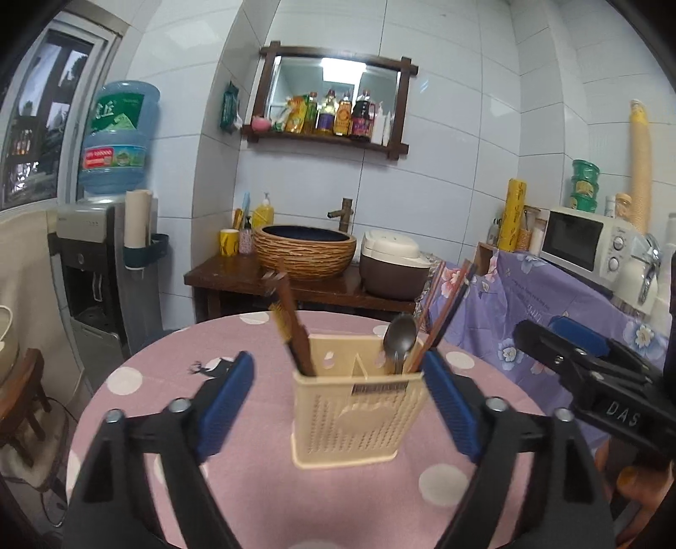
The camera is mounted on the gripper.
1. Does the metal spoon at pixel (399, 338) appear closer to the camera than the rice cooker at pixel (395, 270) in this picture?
yes
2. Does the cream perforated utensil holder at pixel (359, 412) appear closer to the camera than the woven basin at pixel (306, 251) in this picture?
yes
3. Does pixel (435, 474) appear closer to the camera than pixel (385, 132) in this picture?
yes
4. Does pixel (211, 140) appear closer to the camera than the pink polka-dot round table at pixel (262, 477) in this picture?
no
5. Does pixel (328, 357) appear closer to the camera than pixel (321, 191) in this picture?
yes
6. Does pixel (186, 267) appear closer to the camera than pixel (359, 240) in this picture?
yes
